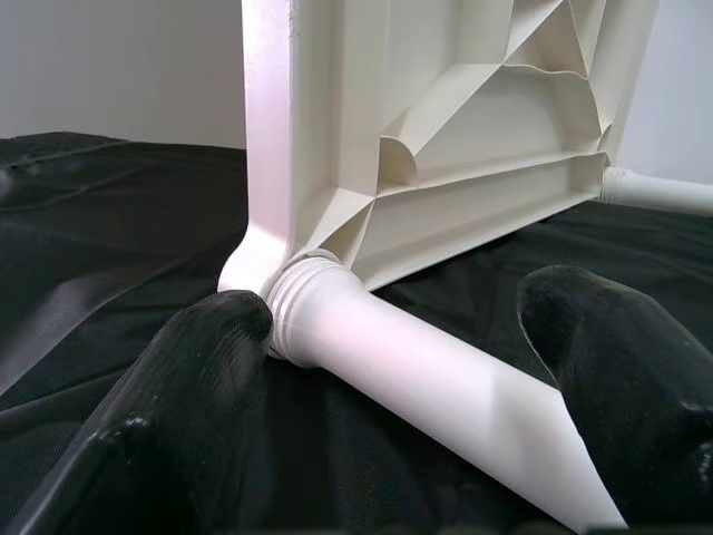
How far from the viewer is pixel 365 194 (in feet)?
0.76

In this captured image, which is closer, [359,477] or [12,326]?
[359,477]

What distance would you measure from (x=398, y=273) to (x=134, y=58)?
81.3 cm

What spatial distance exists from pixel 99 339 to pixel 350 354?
0.12m

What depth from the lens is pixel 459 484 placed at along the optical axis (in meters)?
0.15

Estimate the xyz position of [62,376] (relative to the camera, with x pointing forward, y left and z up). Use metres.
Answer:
(0.180, 0.120, -0.046)

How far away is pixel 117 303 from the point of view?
0.23 m

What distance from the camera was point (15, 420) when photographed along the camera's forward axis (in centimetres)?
15.4

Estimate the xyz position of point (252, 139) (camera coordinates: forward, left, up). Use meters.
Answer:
(0.209, 0.050, 0.057)

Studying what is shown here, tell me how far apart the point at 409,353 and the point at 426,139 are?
14.0 centimetres

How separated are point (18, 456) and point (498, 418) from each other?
0.15m

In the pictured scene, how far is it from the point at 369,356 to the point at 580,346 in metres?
0.09

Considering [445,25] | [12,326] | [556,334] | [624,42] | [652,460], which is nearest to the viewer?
[652,460]

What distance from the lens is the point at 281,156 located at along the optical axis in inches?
7.83

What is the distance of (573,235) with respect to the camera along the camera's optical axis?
0.41m

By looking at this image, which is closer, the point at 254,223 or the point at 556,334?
the point at 556,334

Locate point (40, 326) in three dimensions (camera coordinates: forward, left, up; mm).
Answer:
(210, 150, -30)

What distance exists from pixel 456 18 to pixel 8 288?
30.5 cm

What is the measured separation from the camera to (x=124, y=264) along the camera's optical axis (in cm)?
27.7

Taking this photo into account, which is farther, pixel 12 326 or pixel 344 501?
pixel 12 326

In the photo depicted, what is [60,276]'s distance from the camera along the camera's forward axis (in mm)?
256

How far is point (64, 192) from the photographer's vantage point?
0.41m

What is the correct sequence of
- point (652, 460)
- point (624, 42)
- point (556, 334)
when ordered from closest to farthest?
point (652, 460) < point (556, 334) < point (624, 42)
